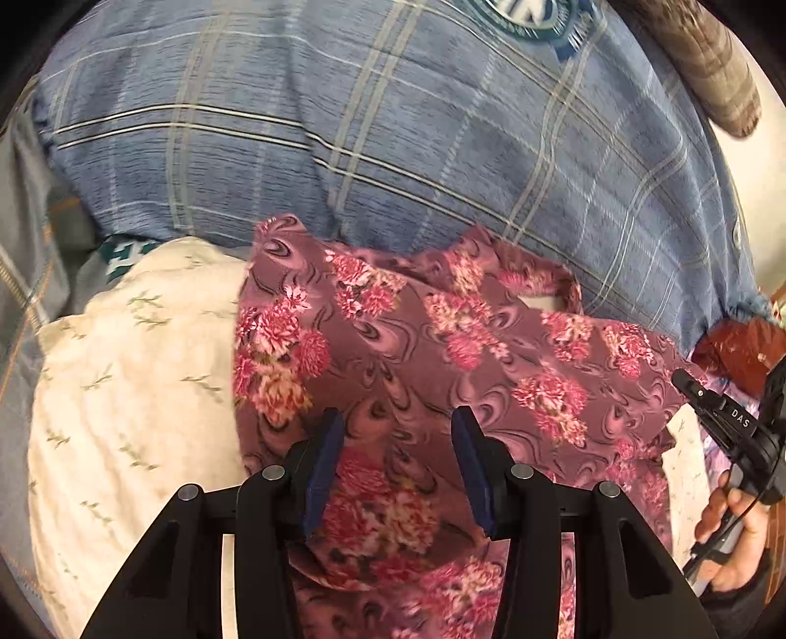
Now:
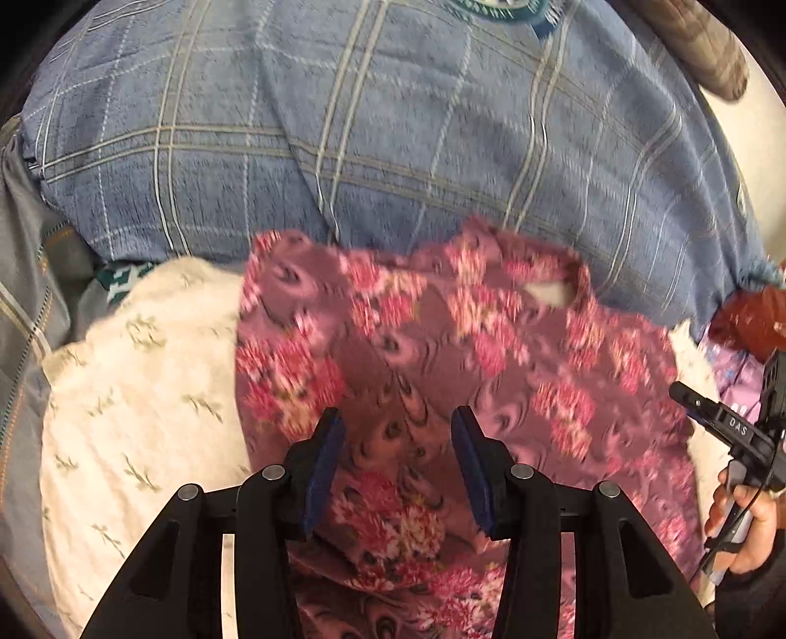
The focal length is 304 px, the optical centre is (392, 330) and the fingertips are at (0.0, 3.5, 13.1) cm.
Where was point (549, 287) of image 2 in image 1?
[540, 299]
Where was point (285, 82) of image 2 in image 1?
[310, 75]
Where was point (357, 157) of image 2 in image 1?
[372, 156]
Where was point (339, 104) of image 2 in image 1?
[360, 103]
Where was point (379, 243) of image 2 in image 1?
[383, 243]
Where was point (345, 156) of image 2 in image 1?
[360, 154]
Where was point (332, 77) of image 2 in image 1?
[356, 76]
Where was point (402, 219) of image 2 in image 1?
[407, 222]
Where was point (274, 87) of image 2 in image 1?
[298, 79]
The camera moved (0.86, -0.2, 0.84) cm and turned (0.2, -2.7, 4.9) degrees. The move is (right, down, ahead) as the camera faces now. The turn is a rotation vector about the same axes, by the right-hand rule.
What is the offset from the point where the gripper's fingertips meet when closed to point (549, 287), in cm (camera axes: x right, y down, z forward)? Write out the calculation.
In image 1: (540, 299)
Lens distortion: too large to triangulate
Estimated depth ≈ 23.9 cm
Right of the camera ≈ 13.8 cm
Down from the camera ≈ -3.7 cm
Offset = (right, down, depth) - fingertips = (13.8, -3.7, 23.9) - (0.0, 3.5, 13.1) = (13.8, -7.2, 10.8) cm
Between the fingers? no
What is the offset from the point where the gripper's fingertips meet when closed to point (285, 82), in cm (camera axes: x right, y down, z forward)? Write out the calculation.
In image 1: (310, 75)
Lens distortion: too large to triangulate
Estimated depth ≈ 15.9 cm
Right of the camera ≈ -8.0 cm
Down from the camera ≈ -18.5 cm
Offset = (right, down, depth) - fingertips = (-8.0, -18.5, 15.9) - (0.0, 3.5, 13.1) = (-8.0, -22.0, 2.8) cm
Between the fingers? no
